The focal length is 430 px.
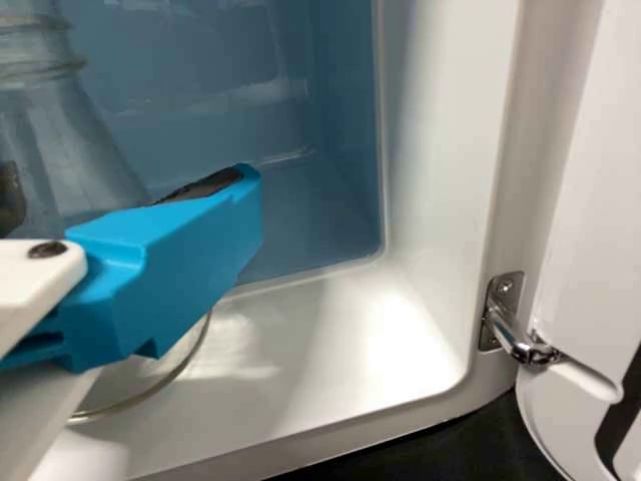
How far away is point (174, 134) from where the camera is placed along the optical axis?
0.285 metres

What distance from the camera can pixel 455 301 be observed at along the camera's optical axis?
157 mm

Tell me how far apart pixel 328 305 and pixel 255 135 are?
14.0cm

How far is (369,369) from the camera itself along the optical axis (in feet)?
0.575

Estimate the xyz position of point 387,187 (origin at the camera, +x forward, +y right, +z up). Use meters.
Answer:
(0.199, 0.032, 0.024)

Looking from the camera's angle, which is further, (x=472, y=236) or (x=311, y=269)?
(x=311, y=269)

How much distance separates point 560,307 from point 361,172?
12.4 cm

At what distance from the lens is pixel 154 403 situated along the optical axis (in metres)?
0.176

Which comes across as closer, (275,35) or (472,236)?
(472,236)

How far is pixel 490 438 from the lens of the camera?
0.562 feet

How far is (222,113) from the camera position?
28.3 cm

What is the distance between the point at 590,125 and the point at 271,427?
0.137 m

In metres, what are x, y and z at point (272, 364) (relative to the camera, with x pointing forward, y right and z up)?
(0.184, -0.018, -0.052)

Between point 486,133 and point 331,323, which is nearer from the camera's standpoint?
point 486,133

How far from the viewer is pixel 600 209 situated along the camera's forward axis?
0.343 feet

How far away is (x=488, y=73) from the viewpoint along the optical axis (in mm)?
109

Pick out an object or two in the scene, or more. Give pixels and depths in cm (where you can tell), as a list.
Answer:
- flask (60,150)
- door hinge (511,321): 14.3 cm
- white floor (331,372): 17.7 cm

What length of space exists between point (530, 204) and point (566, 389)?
0.061 metres
